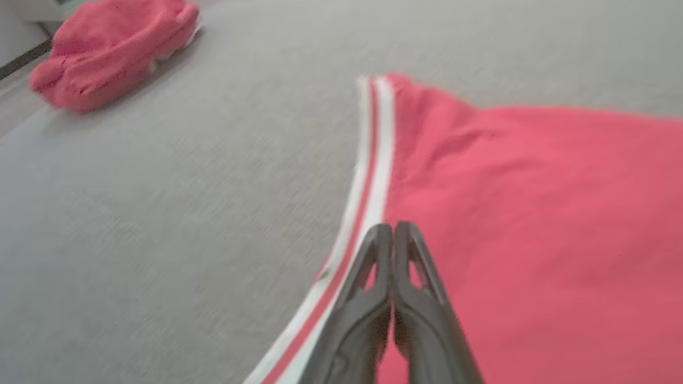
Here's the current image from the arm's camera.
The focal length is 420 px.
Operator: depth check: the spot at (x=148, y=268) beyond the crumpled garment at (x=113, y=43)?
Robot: No
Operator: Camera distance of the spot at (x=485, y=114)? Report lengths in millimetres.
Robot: Approximately 187 millimetres
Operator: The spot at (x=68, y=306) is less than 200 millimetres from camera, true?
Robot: No
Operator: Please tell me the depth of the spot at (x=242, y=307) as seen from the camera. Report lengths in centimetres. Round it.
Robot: Approximately 20 centimetres
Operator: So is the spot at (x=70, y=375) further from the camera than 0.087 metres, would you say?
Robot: Yes
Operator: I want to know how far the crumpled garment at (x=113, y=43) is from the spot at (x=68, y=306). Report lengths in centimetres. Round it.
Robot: Approximately 24 centimetres
